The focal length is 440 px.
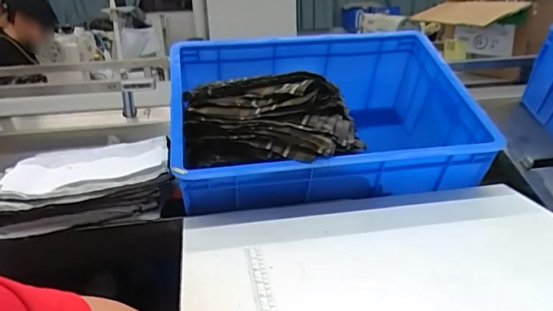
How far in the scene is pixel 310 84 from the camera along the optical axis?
0.67 meters

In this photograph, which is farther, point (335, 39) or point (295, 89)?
point (335, 39)

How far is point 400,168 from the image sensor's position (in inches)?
26.93

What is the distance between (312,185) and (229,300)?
248 mm

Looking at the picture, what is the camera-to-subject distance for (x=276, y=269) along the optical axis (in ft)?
1.73

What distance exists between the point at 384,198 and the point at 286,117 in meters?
0.20

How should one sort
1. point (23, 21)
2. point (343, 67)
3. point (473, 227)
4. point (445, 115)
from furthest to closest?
point (23, 21) > point (343, 67) > point (445, 115) > point (473, 227)

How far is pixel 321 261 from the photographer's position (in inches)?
21.26

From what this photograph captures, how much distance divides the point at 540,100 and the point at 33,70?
1.50 m

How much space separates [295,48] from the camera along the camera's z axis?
0.89 m

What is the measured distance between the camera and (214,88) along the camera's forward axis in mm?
711

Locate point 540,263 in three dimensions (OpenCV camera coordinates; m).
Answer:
(0.310, 0.127, 0.511)

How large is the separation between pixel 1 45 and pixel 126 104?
156.1 centimetres

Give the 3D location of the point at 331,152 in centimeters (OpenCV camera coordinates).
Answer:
(8.1, -0.5, 64.1)

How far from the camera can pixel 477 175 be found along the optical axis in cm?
72.1

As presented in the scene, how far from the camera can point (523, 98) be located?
110.1 centimetres

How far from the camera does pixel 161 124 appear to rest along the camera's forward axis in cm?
97.4

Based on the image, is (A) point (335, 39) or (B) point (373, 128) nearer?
(A) point (335, 39)

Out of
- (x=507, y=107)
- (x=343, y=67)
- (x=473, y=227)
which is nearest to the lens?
(x=473, y=227)

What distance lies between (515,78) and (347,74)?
1.702 ft

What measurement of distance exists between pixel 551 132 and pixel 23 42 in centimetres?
219.3

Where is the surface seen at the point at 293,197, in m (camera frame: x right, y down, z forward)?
(0.026, 0.066, 0.677)

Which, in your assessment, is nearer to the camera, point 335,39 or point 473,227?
point 473,227
